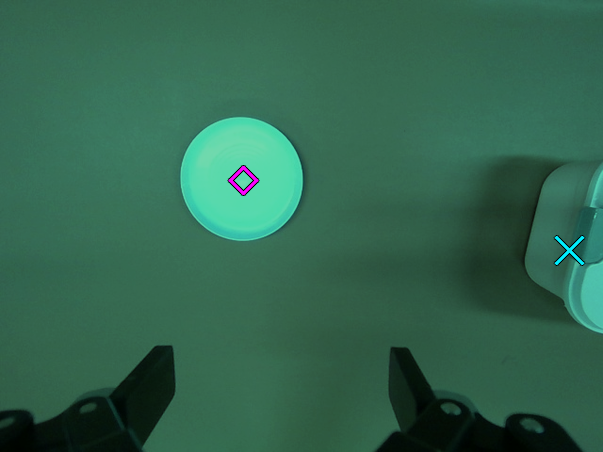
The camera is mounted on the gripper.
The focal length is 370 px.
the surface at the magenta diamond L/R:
left
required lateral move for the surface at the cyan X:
right
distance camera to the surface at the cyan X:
438 mm
